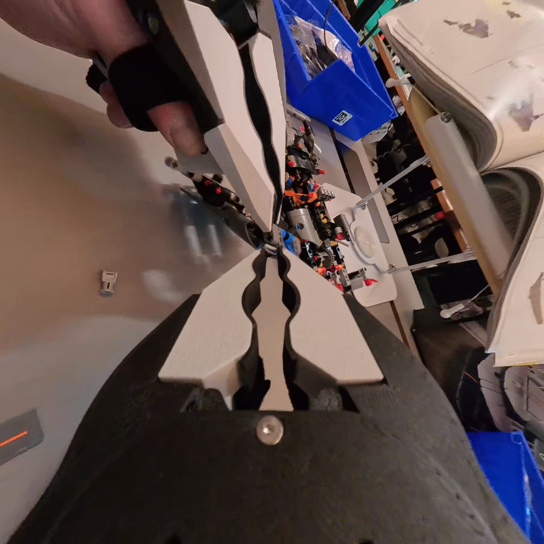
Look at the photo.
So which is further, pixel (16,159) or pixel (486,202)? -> pixel (486,202)
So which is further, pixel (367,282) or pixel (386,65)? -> pixel (386,65)
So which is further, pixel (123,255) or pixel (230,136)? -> pixel (123,255)
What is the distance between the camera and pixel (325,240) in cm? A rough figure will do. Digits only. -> 30
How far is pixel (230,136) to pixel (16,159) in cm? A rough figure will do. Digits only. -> 15
